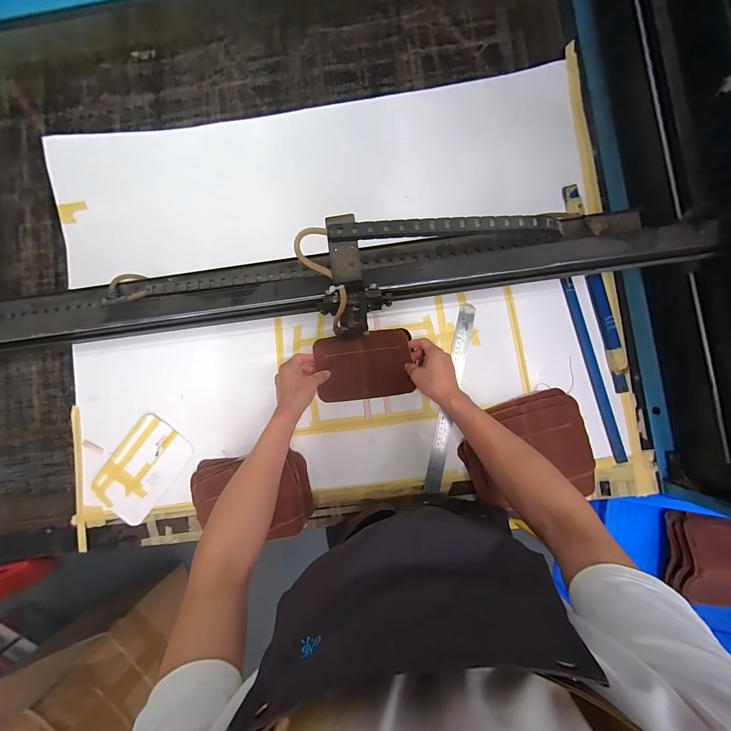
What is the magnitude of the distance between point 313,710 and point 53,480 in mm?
716

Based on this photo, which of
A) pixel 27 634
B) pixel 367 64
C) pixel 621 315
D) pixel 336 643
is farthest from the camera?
pixel 27 634

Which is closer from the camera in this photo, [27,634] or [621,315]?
[621,315]

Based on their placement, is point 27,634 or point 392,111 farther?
point 27,634

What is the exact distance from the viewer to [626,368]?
57.4cm

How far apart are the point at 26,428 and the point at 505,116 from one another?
1.132 meters

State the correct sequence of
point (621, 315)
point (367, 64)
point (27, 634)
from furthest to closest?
1. point (27, 634)
2. point (367, 64)
3. point (621, 315)

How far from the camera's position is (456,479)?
1.979 ft

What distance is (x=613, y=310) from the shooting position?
1.935 feet

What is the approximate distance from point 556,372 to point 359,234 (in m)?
0.454

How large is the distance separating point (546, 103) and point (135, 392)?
3.231 feet

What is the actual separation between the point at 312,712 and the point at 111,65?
1.093 meters

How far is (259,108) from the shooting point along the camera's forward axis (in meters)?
0.663

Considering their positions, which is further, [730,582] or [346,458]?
[730,582]

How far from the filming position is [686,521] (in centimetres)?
73.6

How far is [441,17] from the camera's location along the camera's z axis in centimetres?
64.6

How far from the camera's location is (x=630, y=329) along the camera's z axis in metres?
0.589

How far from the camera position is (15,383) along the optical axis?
25.46 inches

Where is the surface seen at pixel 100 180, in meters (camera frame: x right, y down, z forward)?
(-0.540, -0.379, 0.647)

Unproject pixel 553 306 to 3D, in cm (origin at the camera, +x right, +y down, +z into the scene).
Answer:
(36.0, -11.3, 60.8)

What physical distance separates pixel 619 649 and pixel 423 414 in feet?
1.342

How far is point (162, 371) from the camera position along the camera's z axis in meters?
0.649

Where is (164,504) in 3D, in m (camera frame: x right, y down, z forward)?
(-0.395, 0.273, 0.624)
